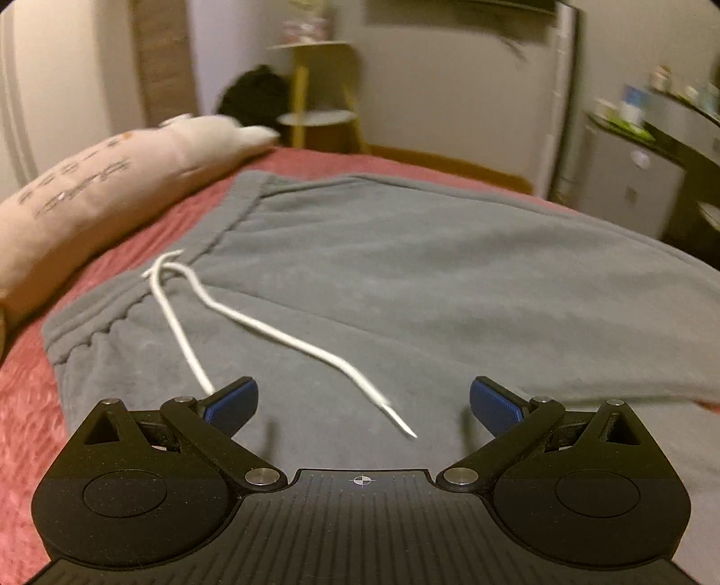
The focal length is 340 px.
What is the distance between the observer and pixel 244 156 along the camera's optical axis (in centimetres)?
47.5

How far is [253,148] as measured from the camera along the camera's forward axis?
1.577ft

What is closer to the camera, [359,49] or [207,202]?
[207,202]

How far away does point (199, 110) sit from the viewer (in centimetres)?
207.4

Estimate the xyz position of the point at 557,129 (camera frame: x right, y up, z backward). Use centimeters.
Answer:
(85.1, 74.9, -116.0)

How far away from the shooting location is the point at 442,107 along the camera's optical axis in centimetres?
158.2

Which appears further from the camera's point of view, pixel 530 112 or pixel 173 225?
pixel 530 112

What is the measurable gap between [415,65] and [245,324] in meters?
1.837

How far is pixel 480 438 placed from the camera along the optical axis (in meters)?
0.170

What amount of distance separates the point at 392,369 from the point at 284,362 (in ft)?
0.220

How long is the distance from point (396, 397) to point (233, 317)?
125 millimetres

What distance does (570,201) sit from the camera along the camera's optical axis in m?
1.281

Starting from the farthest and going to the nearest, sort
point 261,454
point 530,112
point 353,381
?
point 530,112, point 353,381, point 261,454

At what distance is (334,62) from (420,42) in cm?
53.8

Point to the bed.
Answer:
[27, 387]

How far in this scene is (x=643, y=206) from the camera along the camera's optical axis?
990 millimetres

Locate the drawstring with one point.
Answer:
(270, 333)

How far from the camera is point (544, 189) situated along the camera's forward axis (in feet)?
4.535

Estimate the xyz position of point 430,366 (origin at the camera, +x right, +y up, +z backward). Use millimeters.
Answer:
(41, -40, -199)

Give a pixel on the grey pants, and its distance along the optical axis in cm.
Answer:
(405, 287), 25.2 cm
